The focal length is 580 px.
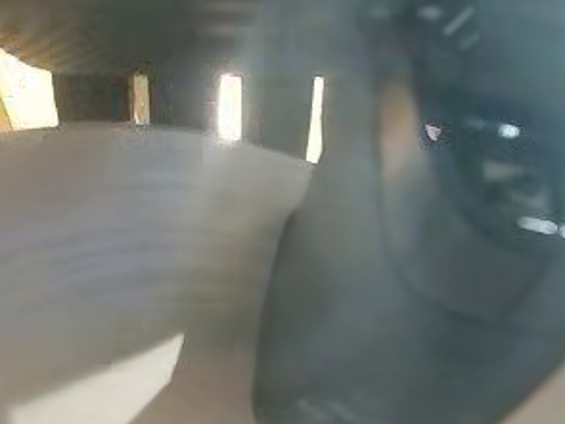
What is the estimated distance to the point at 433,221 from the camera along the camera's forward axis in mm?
67

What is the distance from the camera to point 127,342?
0.088 metres

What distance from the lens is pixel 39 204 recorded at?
7.6 centimetres

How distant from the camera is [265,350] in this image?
0.087 meters

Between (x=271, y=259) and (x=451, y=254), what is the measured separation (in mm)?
30

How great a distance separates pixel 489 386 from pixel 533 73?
4.0 cm

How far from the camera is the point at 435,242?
0.068 metres

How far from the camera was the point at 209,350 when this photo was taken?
9.3 centimetres

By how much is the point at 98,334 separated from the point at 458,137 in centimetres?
5.8

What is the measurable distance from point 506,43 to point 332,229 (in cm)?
3.0

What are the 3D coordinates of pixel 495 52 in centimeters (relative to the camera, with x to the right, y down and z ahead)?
(2.4, -1.8, 6.8)

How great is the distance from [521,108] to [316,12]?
0.026 m

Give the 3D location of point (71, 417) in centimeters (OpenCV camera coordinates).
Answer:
(-3.2, 3.1, 8.5)

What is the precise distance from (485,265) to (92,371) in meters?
0.059

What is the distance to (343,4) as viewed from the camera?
6.5 centimetres

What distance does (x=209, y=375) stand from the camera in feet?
0.308

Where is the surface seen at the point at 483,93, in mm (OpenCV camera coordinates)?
(22, -13, 67)

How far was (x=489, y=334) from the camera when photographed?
0.071 metres
